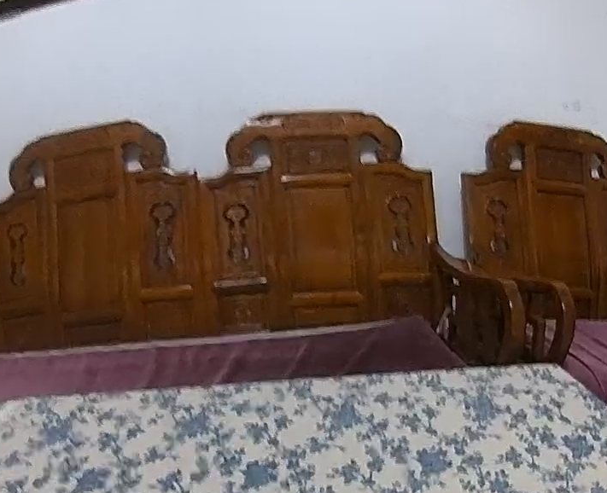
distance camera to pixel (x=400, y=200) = 5 ft
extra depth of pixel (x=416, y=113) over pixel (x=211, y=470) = 3 ft
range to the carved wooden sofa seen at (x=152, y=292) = 5 ft
